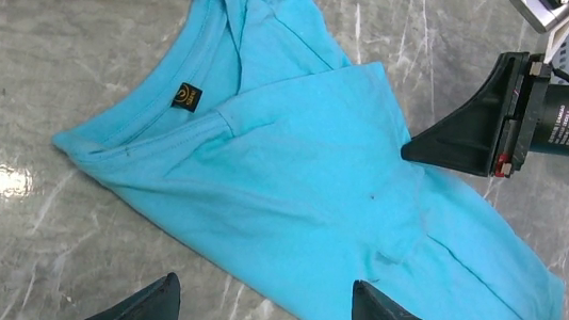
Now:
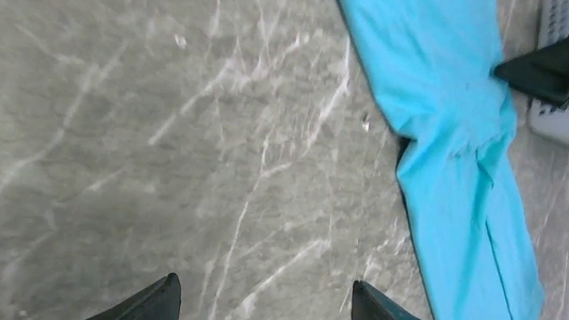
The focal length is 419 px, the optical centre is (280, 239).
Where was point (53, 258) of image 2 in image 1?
[96, 253]
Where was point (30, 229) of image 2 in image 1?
[78, 227]
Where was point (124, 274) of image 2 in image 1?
[155, 270]
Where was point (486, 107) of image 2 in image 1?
hidden
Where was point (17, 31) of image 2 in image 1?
[76, 65]
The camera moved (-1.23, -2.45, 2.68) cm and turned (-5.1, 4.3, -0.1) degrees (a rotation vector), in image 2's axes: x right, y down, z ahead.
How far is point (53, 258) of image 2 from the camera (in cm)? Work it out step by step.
Same point in image 1: (96, 253)
Lens distortion: small
With the camera's turn undone = (96, 253) rotated by (5.1, -4.3, 0.1) degrees = (57, 215)
Shift in y = 215 − 258 = -43 px
Pixels from centre = 215 − 239 = -24 px
Depth = (focal length × move down − pixels from centre × move ahead) ÷ shift = (419 × (-2.45) − (-24) × 2.68) ÷ (-43) = (-1026.55 − (-64.32)) ÷ (-43) = -962.23 ÷ (-43) = 22.4 cm
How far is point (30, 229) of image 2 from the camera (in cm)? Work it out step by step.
Same point in image 1: (78, 227)
Lens distortion: small
With the camera's turn undone = (78, 227) rotated by (5.1, -4.3, 0.1) degrees = (36, 188)
Shift in y = 188 − 229 = -41 px
Pixels from centre = 188 − 239 = -51 px
Depth = (focal length × move down − pixels from centre × move ahead) ÷ shift = (419 × (-2.45) − (-51) × 2.68) ÷ (-41) = (-1026.55 − (-136.68)) ÷ (-41) = -889.87 ÷ (-41) = 21.7 cm
